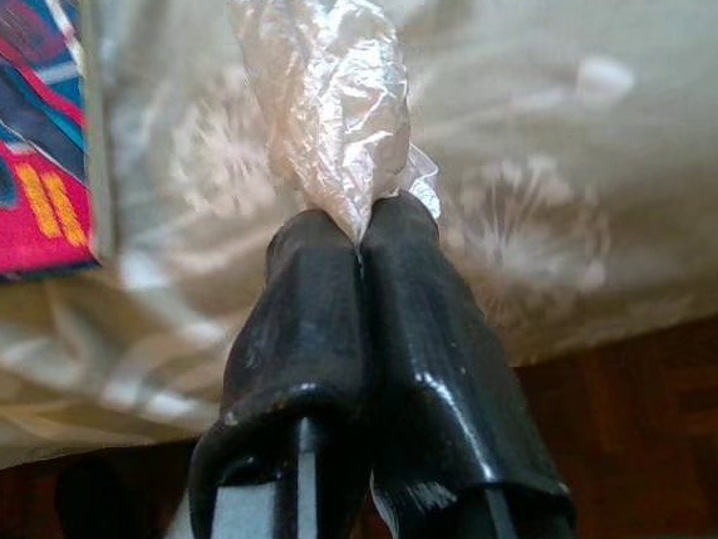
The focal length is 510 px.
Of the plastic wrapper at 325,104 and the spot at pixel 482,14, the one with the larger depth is the spot at pixel 482,14.
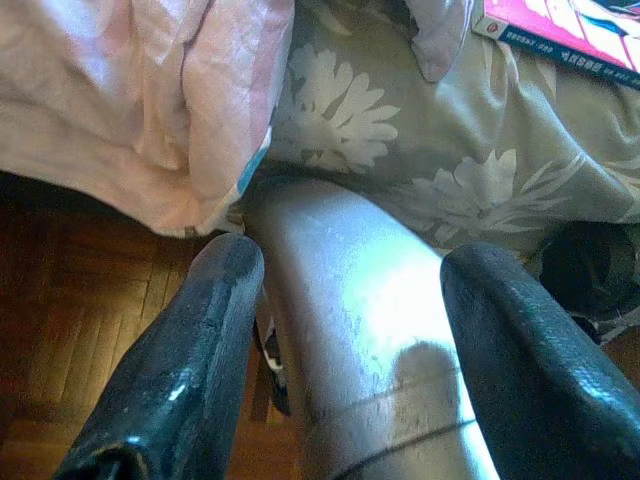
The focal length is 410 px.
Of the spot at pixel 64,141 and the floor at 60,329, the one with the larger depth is the floor at 60,329.
